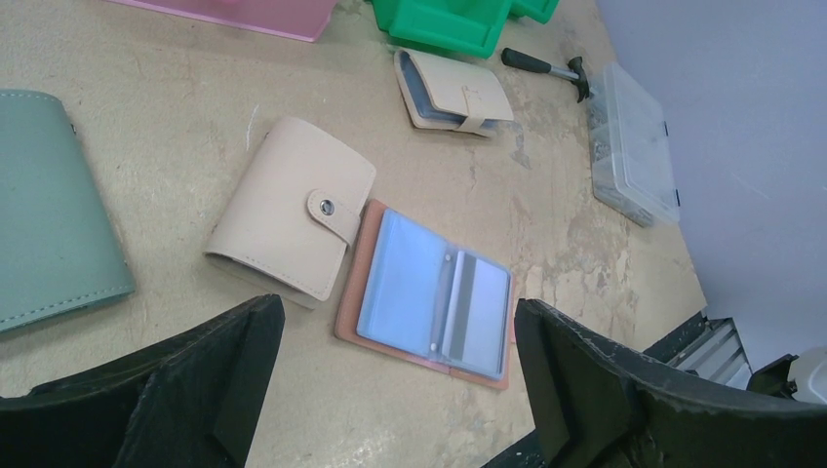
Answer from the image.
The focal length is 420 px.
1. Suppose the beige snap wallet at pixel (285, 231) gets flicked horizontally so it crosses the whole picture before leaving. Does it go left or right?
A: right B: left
A
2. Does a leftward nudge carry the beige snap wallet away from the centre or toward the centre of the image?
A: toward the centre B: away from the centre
B
